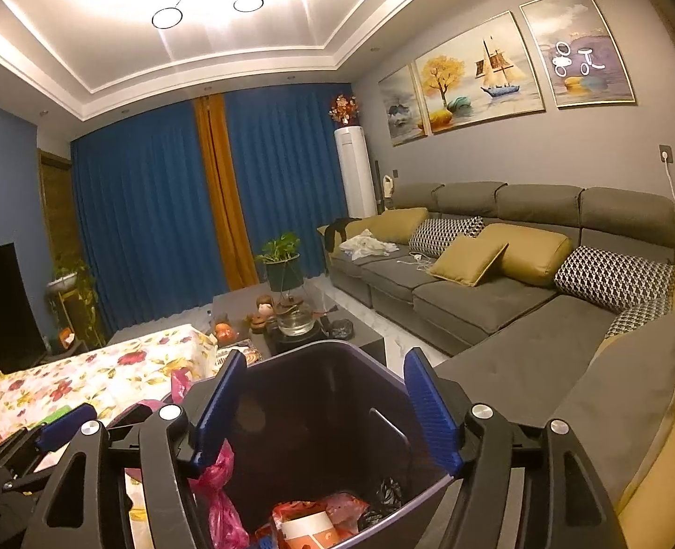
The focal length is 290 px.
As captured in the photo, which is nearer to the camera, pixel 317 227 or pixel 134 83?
pixel 134 83

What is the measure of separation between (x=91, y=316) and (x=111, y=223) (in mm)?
1325

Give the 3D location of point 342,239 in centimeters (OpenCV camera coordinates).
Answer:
(4.8, -34.6, 288.9)

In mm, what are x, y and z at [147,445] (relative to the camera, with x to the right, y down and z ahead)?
(-49, 45, 54)

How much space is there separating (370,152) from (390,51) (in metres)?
1.382

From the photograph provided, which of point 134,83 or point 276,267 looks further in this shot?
point 134,83

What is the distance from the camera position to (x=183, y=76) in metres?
2.214

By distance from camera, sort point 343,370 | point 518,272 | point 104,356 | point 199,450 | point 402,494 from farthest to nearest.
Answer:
point 518,272 → point 104,356 → point 343,370 → point 402,494 → point 199,450

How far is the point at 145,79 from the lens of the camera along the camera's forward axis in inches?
79.13

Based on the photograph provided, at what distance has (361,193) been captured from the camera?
130.03 inches

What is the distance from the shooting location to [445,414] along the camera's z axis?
2.98 inches

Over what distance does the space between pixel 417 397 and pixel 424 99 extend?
291.3 cm

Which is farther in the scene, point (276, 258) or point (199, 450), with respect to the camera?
point (276, 258)

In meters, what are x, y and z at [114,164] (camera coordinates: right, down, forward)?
(-2.538, -1.306, 2.428)

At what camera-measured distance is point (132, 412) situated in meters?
0.112

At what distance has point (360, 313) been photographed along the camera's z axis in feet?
7.430

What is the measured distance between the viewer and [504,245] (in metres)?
1.455

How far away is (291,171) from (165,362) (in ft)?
10.377

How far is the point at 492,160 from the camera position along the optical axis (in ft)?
6.199

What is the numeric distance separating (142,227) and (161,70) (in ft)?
5.815

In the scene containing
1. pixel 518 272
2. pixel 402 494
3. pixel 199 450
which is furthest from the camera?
pixel 518 272

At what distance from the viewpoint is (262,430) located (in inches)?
12.02

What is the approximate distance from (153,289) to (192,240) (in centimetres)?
74.8
